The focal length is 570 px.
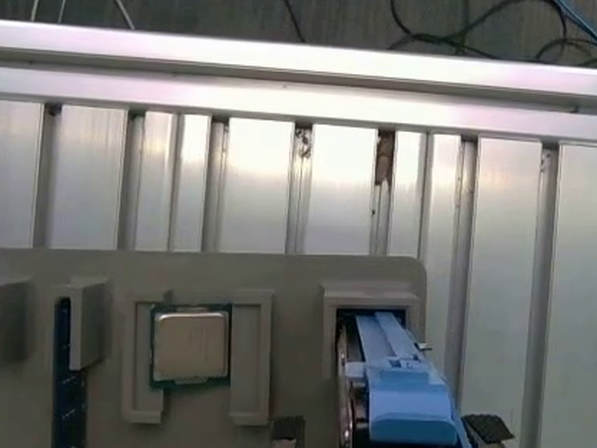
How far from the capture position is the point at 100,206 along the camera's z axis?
0.279 metres

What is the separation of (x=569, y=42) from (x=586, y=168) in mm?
977

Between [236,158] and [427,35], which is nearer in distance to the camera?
[236,158]

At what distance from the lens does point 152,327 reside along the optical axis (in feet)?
0.843

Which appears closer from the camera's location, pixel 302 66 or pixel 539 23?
pixel 302 66

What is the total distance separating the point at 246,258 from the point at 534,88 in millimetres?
160

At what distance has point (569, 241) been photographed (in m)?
0.266

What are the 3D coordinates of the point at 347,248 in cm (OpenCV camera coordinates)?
(2.4, 1.2, 27.1)

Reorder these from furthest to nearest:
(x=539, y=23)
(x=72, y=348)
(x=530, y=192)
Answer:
(x=539, y=23) → (x=530, y=192) → (x=72, y=348)

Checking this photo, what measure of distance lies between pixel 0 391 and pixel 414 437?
0.732ft

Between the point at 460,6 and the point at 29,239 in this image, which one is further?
the point at 460,6

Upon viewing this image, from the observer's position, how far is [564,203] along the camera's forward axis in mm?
266

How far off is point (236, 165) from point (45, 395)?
138 millimetres

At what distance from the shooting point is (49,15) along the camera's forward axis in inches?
45.54

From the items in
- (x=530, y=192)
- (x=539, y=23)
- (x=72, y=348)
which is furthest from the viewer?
(x=539, y=23)

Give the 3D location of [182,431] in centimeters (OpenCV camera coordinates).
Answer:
(-5.3, 9.5, 26.5)

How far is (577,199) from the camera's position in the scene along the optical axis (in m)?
0.265

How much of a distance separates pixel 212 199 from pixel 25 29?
0.393 ft

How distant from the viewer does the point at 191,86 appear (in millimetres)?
279

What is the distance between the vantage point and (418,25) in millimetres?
1108

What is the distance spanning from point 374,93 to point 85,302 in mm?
162

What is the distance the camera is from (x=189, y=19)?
1.138m

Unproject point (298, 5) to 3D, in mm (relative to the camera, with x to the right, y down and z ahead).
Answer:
(1, -433, 1123)
